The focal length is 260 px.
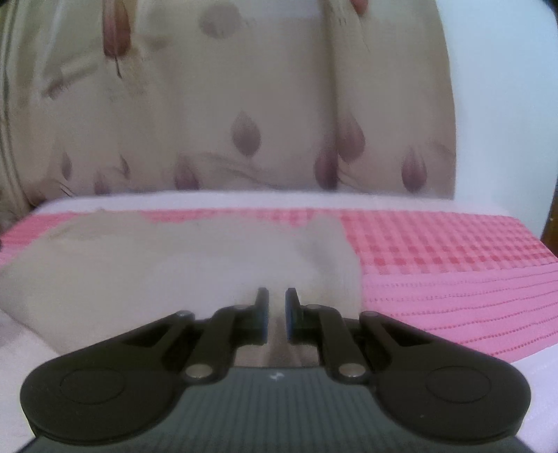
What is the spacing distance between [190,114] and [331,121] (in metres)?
0.260

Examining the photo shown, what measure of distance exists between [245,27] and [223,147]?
23.3cm

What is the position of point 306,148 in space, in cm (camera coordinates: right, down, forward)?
(5.3, -14.8, 44.8)

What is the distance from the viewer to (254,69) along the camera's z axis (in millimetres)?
385

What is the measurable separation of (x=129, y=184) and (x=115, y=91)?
0.688ft

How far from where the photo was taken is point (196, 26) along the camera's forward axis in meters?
0.345

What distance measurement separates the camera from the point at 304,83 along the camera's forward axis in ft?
1.276

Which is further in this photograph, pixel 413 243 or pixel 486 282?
pixel 413 243

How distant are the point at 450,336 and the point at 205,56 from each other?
0.530 meters

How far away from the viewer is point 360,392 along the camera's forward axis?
48mm

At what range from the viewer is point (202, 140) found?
0.463 meters

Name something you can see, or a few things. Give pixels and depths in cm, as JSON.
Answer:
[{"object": "pink cloth", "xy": [453, 261], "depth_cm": 27.1}]

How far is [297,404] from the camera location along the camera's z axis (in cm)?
4.5

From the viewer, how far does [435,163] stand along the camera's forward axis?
0.422m

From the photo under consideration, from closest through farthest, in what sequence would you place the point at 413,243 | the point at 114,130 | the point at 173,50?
1. the point at 413,243
2. the point at 173,50
3. the point at 114,130

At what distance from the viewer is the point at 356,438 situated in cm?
3.4

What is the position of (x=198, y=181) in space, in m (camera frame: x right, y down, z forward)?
(-0.157, -0.102, 0.505)

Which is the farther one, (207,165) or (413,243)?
(207,165)
